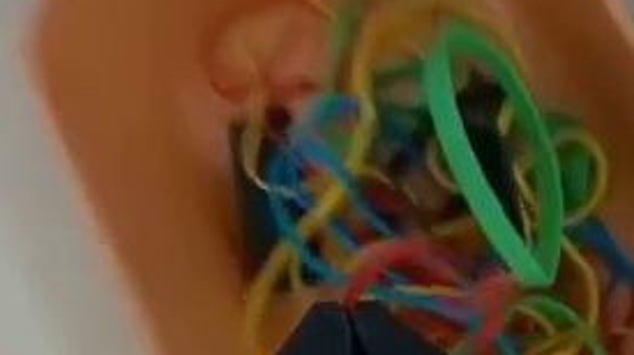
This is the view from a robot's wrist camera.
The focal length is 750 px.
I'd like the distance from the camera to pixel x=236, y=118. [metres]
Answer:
Roughly 0.253 m.
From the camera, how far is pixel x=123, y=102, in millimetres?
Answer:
The camera is 225 mm from pixel x=123, y=102.
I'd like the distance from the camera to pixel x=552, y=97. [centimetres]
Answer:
I'd say 23.7 cm.
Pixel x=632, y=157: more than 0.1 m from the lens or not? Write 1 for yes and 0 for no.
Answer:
1
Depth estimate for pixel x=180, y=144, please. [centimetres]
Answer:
It's about 25.2 cm away.
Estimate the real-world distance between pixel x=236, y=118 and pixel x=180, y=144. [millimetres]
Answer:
Just about 21 mm.
